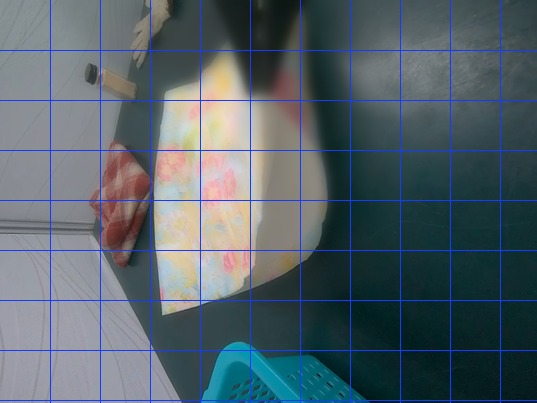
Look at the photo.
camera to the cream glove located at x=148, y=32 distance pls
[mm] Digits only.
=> 558
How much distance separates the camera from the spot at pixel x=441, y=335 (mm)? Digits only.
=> 185
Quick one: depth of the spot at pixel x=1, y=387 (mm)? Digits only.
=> 308
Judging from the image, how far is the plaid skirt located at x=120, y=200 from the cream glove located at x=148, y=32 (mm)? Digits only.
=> 394
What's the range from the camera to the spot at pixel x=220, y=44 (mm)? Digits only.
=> 398
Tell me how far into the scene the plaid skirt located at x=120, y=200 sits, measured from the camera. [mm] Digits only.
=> 483
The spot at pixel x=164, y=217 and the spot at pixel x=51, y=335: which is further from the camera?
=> spot at pixel x=51, y=335
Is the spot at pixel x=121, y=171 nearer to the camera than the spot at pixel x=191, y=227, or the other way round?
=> spot at pixel x=191, y=227
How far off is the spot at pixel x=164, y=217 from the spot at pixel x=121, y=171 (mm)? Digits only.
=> 287
